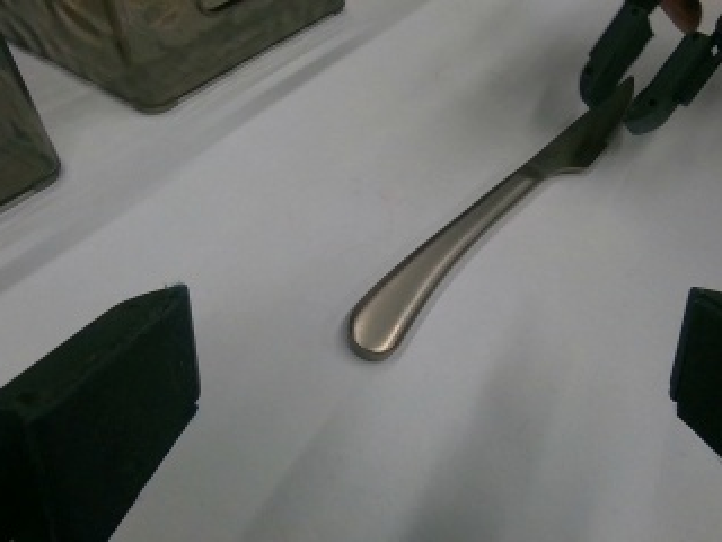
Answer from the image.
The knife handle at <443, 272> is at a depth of 6.9 inches.
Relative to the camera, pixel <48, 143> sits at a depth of 7.1 inches.
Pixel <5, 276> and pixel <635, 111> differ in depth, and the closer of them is pixel <5, 276>.
